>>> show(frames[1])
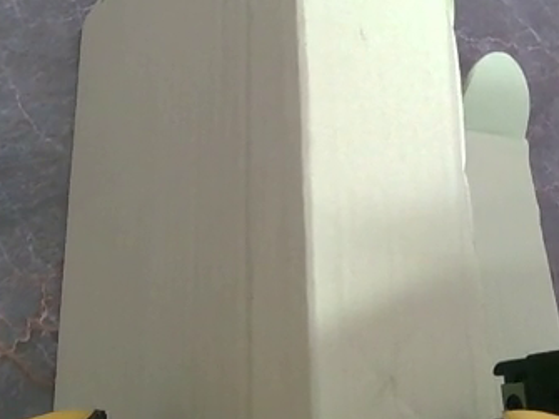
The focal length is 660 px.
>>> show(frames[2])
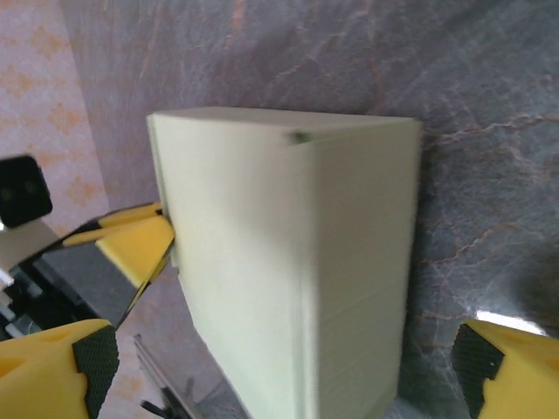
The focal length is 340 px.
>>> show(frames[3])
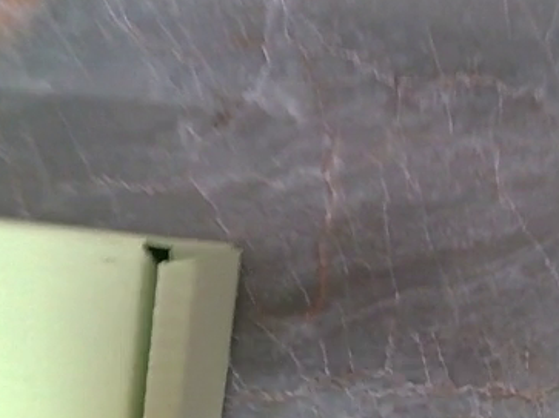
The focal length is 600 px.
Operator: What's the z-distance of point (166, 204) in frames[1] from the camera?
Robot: ~0.115m
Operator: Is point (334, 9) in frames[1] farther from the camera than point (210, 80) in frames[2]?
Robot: nope
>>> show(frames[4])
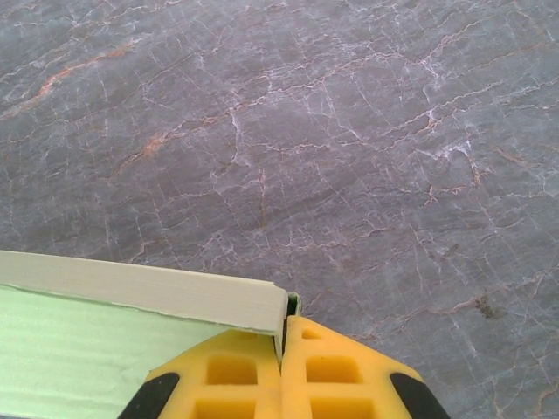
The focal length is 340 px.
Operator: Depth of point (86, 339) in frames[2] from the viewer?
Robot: ~0.080m
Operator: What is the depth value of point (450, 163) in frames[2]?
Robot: ~0.103m
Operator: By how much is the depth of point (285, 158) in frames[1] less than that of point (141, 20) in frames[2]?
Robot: 0.204m
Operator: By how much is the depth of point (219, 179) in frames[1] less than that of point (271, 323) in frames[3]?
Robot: 0.039m
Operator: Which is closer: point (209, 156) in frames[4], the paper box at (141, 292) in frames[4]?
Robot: the paper box at (141, 292) in frames[4]
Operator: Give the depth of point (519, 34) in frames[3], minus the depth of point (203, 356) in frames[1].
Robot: 0.038m
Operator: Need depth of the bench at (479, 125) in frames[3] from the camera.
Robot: ~0.134m
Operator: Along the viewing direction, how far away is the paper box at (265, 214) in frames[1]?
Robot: ~0.088m
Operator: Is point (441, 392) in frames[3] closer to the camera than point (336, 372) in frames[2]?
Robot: nope
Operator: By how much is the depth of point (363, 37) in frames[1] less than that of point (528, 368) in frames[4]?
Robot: 0.084m
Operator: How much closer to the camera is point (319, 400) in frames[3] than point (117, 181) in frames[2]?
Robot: 0.377m
